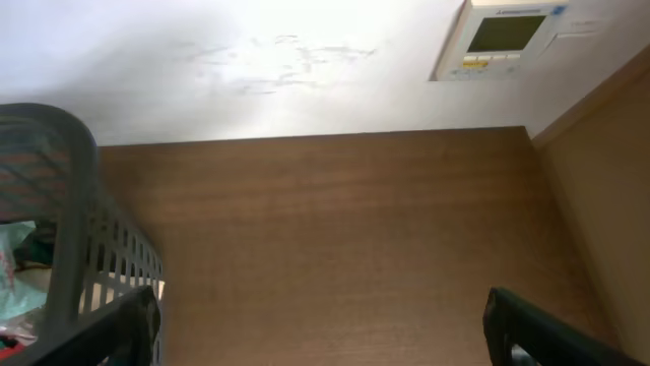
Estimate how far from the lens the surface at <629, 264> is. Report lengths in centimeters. That's 48.8cm.
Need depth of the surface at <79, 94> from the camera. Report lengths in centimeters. It's 45.9cm away.
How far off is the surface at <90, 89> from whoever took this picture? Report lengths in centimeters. I'd say 45.5cm.
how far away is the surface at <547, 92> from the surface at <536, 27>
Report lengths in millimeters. Close to 185mm.
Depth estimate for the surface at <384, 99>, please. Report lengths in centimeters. The depth is 53.1cm.
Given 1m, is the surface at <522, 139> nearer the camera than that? Yes
